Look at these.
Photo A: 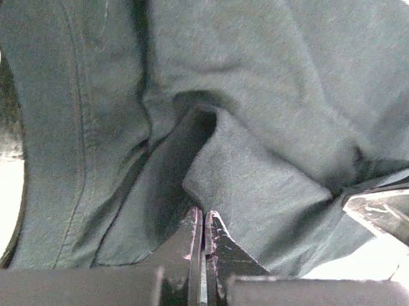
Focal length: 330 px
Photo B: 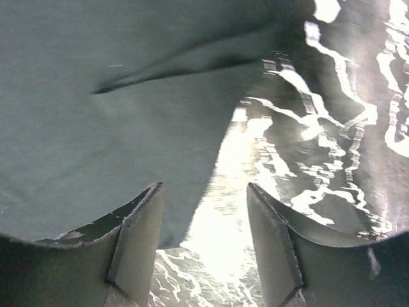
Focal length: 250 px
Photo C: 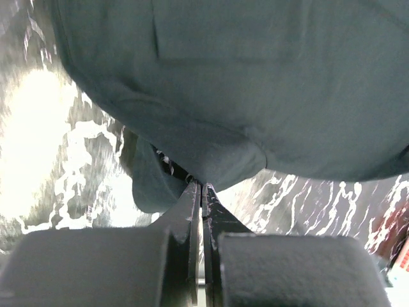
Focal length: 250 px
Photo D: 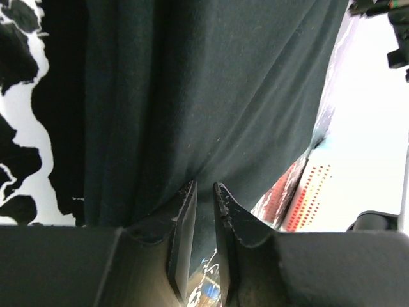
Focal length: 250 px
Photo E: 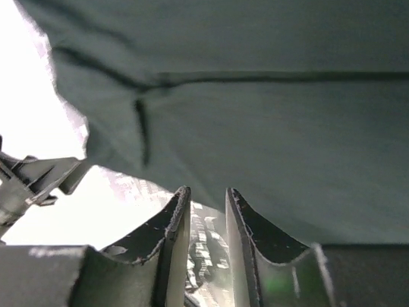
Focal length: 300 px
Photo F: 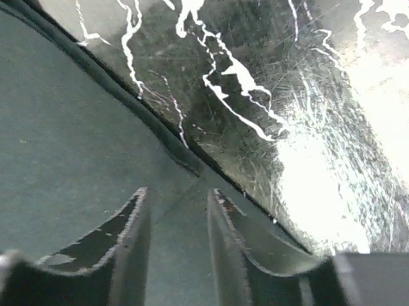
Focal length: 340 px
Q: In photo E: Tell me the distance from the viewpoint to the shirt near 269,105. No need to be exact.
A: About 18 cm from the camera.
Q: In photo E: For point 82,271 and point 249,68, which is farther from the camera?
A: Probably point 249,68.
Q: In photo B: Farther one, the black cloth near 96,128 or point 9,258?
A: Looks like the black cloth near 96,128.
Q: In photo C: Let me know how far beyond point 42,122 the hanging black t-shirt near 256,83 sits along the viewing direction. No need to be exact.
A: It's 8 cm farther away.
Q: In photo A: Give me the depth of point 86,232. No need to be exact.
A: It's about 16 cm away.
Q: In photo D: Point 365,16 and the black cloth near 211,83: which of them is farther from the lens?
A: Point 365,16, by depth.
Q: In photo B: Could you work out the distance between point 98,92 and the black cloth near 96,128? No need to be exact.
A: Best guess: 3 cm.
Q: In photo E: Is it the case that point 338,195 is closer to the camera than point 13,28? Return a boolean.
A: true
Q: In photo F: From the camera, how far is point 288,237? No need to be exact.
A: Point 288,237 sits about 18 cm away.
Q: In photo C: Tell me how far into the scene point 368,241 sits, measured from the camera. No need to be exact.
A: The camera is 53 cm from point 368,241.
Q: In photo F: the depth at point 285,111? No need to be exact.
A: Maybe 16 cm.
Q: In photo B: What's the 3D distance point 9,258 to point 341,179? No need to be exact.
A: 20 cm or so.
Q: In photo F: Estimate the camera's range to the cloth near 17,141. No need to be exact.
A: Roughly 18 cm.
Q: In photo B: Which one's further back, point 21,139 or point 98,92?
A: It would be point 21,139.
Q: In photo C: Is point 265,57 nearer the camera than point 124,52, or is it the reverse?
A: Pretty sure it's point 124,52.
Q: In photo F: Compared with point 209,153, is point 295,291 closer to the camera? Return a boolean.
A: true
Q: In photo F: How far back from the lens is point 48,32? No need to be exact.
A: It's 15 cm away.
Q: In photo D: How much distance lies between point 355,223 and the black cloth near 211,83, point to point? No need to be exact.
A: 44 cm
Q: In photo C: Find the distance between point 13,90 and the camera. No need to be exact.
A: Maybe 23 cm.
